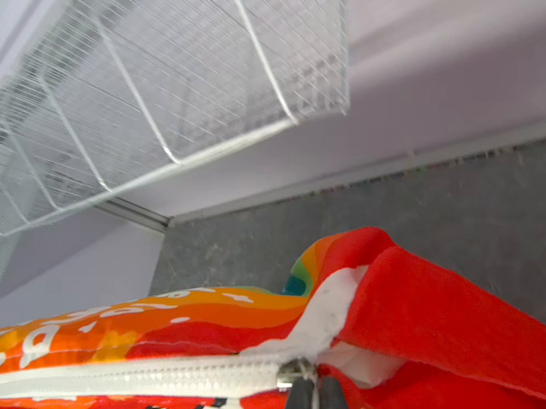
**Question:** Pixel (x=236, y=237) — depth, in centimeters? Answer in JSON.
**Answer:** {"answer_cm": 70.7}

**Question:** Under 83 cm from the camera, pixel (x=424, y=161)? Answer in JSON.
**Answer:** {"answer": true}

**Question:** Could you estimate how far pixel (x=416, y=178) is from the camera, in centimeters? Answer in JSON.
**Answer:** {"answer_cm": 47.2}

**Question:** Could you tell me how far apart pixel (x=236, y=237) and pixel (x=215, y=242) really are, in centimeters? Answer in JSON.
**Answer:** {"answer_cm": 6.2}

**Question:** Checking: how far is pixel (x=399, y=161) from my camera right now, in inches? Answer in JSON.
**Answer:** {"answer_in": 19.7}

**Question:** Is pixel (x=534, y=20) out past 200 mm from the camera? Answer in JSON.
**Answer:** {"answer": true}

